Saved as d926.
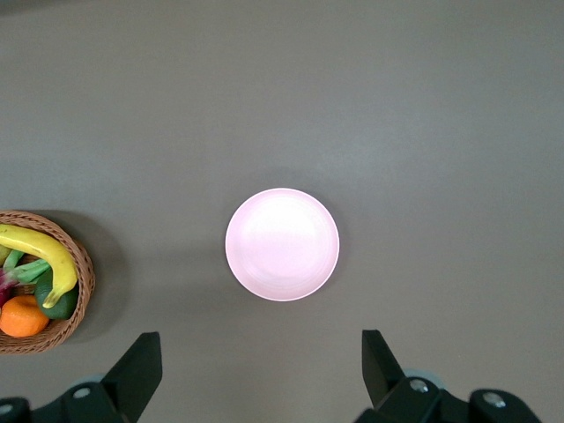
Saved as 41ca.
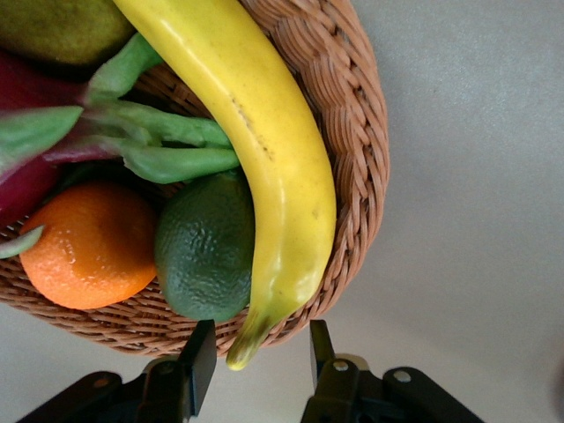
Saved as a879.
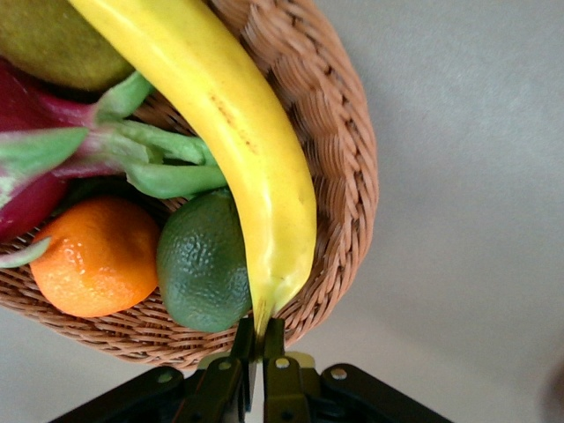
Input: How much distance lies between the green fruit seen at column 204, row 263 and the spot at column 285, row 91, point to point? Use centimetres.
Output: 9.5 cm
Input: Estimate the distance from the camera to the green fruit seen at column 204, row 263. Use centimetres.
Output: 17.3 cm
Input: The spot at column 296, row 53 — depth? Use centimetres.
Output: 13.9 cm
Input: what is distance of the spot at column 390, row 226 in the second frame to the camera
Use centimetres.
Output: 23.1 cm
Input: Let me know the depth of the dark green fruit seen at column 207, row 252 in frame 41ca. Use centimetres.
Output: 16.2 cm
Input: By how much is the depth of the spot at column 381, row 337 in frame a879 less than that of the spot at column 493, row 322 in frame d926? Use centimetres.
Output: 32.7 cm
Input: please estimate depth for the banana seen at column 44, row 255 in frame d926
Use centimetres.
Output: 56.2 cm
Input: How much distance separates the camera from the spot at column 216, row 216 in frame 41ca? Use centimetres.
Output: 16.3 cm
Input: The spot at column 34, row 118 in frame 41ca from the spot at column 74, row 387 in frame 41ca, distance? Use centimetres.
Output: 9.9 cm
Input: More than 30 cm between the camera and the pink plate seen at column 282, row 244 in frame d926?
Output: yes
